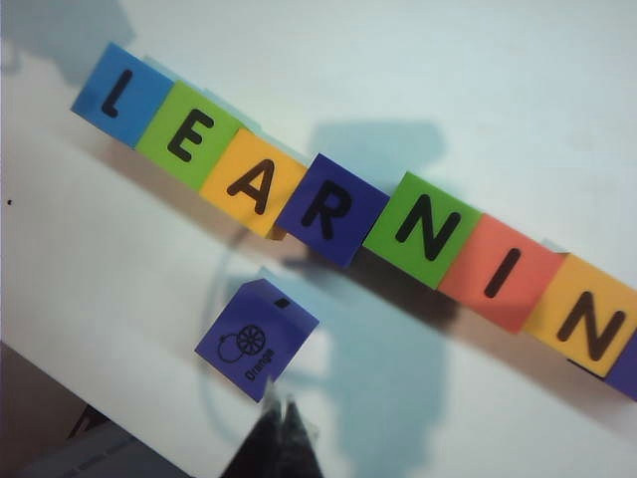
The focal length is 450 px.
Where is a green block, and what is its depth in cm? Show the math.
Location: (416, 198)
Edge pixels: (399, 267), (444, 192)
Span in the image = √((444 − 399)² + (267 − 192)²) = 87 px
Actual span ≈ 5.1 cm
Distance from the camera = focal length × actual span ÷ span in the image = 450 × 5.1 ÷ 87 = 26.4 cm
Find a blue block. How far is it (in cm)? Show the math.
Location: (332, 209)
Edge pixels: (310, 246), (354, 175)
Span in the image = √((354 − 310)² + (246 − 175)²) = 84 px
Actual span ≈ 5.1 cm
Distance from the camera = focal length × actual span ÷ span in the image = 450 × 5.1 ÷ 84 = 27.3 cm
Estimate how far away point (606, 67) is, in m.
0.30
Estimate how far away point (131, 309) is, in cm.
34.6
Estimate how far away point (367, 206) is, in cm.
27.1
